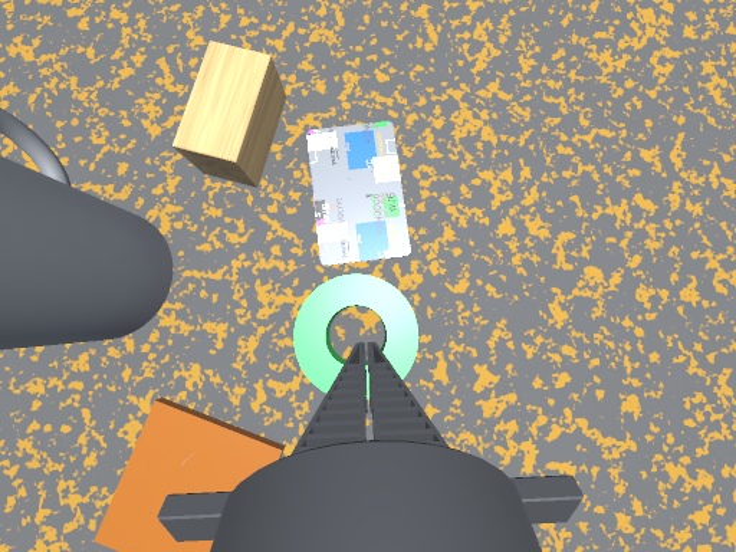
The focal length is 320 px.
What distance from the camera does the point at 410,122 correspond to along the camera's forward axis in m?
0.201

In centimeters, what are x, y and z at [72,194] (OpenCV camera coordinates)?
(-12.6, -3.5, 13.7)

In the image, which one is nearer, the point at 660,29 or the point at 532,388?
the point at 532,388

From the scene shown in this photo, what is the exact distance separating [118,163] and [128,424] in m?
0.155

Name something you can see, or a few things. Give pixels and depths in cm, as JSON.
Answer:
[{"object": "tile", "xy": [176, 466], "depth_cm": 17.0}, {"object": "mug", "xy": [71, 256], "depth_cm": 12.4}, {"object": "block", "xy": [232, 114], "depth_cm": 16.6}, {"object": "card", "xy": [357, 193], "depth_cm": 19.5}]

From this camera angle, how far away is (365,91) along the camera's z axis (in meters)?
0.204

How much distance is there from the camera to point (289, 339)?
0.606 ft

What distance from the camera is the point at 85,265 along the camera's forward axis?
131 millimetres

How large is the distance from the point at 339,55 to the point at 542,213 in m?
0.162

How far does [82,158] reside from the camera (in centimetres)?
19.8

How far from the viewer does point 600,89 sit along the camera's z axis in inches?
8.04

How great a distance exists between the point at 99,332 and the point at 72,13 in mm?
215

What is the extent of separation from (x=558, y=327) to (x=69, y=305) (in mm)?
238

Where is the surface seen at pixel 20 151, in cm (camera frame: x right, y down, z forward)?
(-21.5, -7.7, 19.8)

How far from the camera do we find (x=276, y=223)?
0.193 meters

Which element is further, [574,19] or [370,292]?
[574,19]

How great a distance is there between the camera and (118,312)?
15.8 centimetres
